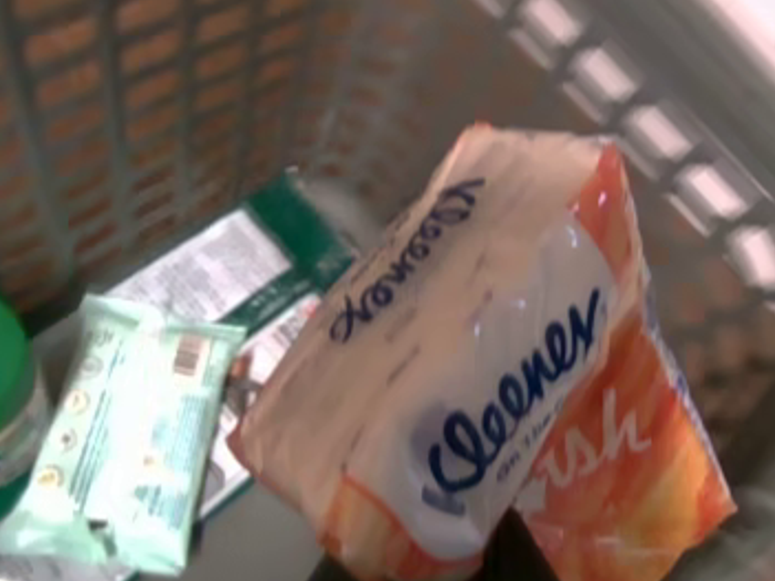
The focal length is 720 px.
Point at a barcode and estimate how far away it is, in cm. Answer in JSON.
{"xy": [193, 345], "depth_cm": 38.8}
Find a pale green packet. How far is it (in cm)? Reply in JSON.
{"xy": [104, 511], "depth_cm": 33.7}
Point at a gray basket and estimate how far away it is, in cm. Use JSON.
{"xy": [32, 71], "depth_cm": 26.5}
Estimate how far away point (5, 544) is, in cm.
32.8
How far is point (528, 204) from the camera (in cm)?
7.7
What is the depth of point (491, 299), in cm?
7.1
